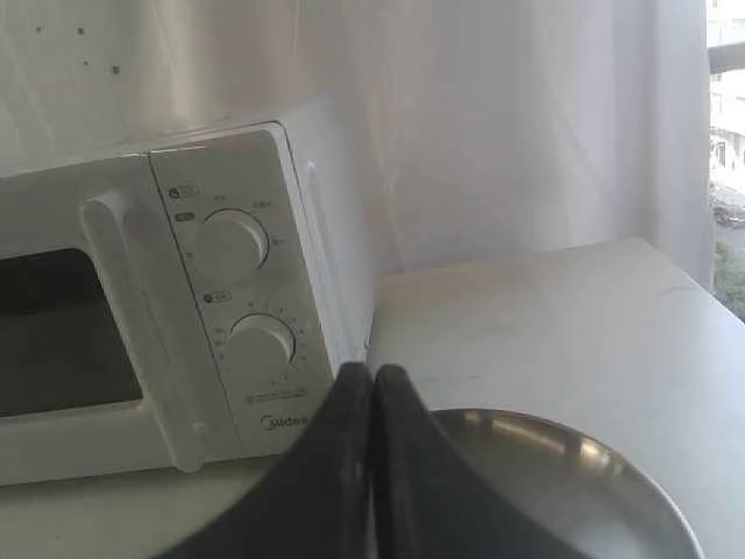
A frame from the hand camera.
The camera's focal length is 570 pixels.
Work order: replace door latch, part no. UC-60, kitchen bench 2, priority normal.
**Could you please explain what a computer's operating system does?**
An operating system manages the computer's hardware and lets other programs run on it.

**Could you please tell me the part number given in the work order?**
Part no. UC-60

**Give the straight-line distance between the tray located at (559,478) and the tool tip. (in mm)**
About 311 mm from the tray located at (559,478).

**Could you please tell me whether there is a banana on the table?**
No, there is no banana in view on the table.

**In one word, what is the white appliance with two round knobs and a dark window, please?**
Microwave

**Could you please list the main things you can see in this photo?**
I can see a white microwave, a round metal dish, a pale tabletop, a whitish curtain-like backdrop and the dark gripper.

